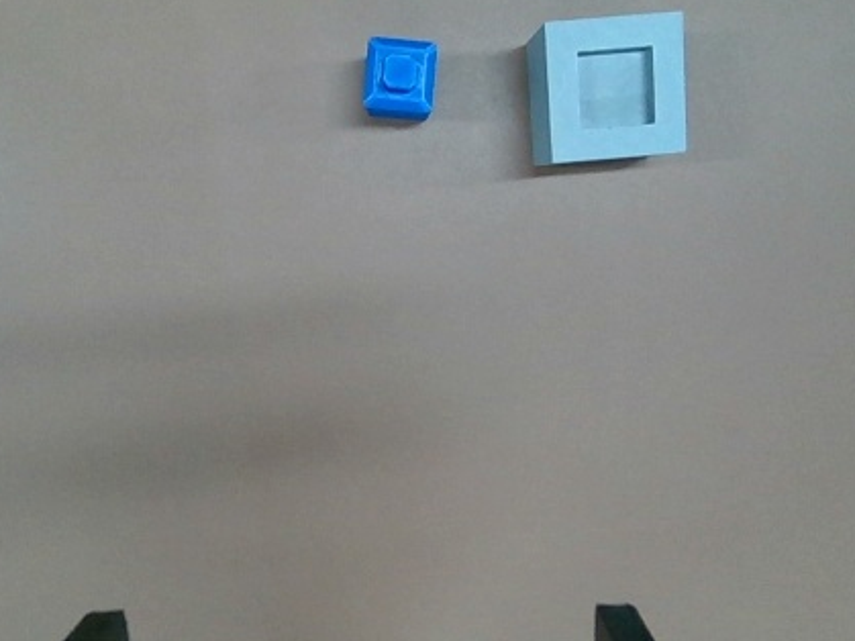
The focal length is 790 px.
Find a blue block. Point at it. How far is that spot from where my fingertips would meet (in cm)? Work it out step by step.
Where the fingertips would meet: pixel (370, 602), depth ≈ 15.5 cm
Blue block: pixel (607, 76), depth ≈ 51.9 cm
Ahead = object depth − fingertip depth = 51.9 − 15.5 = 36.4 cm
Right of the fingertips ≈ 13.4 cm
Down from the fingertips ≈ -22.2 cm
Total distance = √(ahead² + right² + down²) = √(36.4² + 13.4² + (-22.2)²) = 44.7 cm
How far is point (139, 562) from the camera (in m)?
0.65
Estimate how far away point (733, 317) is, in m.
0.62
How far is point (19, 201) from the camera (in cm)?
59.5
